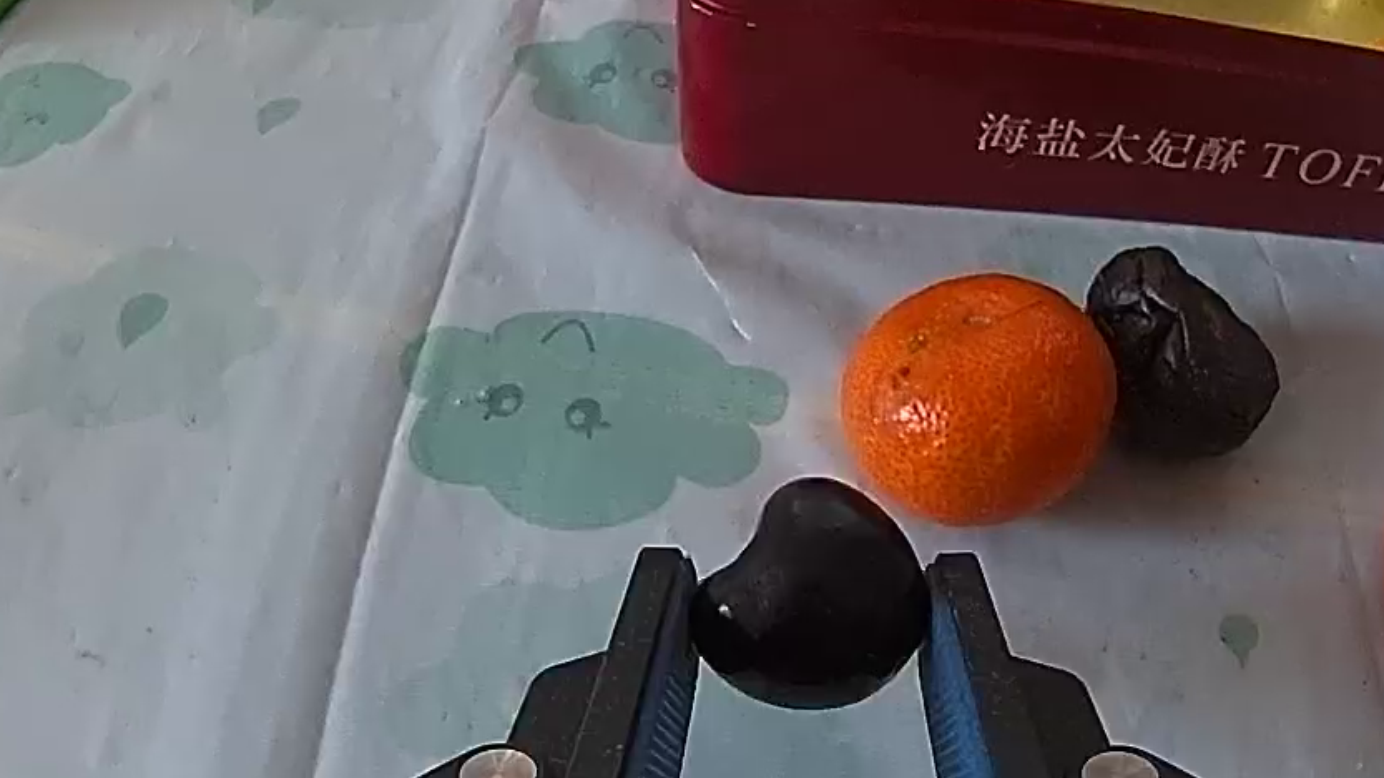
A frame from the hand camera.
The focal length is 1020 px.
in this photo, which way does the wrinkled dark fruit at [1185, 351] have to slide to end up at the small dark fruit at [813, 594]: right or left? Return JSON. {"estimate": "left"}
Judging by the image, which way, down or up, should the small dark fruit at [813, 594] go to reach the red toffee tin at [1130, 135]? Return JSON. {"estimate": "up"}
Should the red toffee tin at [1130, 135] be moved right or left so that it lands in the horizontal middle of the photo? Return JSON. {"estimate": "left"}
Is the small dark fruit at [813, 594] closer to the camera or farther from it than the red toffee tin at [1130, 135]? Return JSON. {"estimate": "closer"}
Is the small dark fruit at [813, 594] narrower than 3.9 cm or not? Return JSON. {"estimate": true}
